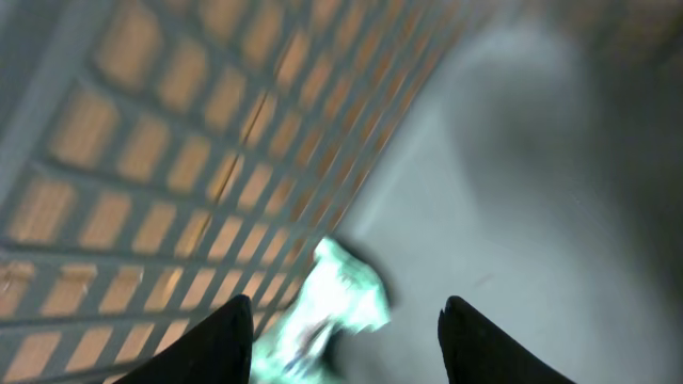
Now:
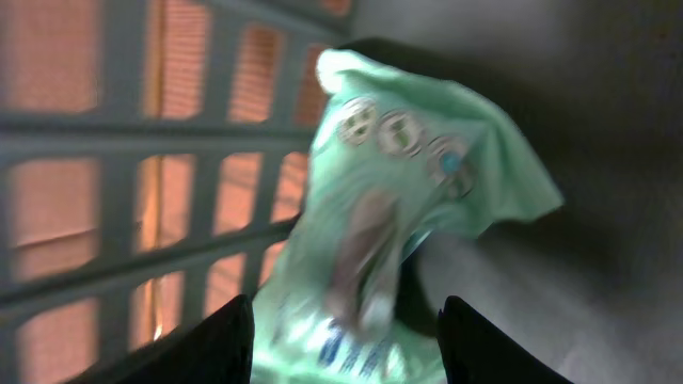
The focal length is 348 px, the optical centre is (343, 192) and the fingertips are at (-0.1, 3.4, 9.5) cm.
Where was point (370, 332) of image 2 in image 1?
[308, 360]
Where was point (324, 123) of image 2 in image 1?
[313, 271]
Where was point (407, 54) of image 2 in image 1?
[354, 249]
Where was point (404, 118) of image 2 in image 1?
[346, 277]
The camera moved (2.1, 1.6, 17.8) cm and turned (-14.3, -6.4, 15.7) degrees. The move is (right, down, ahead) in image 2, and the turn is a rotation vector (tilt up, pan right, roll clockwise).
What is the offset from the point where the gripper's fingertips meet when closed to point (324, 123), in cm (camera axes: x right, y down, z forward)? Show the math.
Same point in image 1: (313, 271)
Lens distortion: small
With the camera's turn undone = (313, 271) rotated by (14.3, 6.4, -15.7) degrees = (362, 184)
Parallax in y = 184 - 123 = 61 px
Pixels from centre = 184 - 192 = -8 px
Depth = (focal length × move down - pixels from centre × move ahead) / parallax = (348 × 1.6 - (-8) × 17.8) / 61 = (556.8 - (-142.4)) / 61 = 699.2 / 61 = 11.5 cm
Right of the camera = (x - centre x) × depth / focal length = (324 - 343) × 11.5 / 348 = -0.6 cm
Down from the camera = (y - centre y) × depth / focal length = (123 - 192) × 11.5 / 348 = -2.3 cm
Offset = (right, down, depth) - fingertips = (-0.6, -2.3, 11.5) - (-0.1, 3.4, 9.5) = (-0.5, -5.7, 2.0) cm
Between the fingers? no
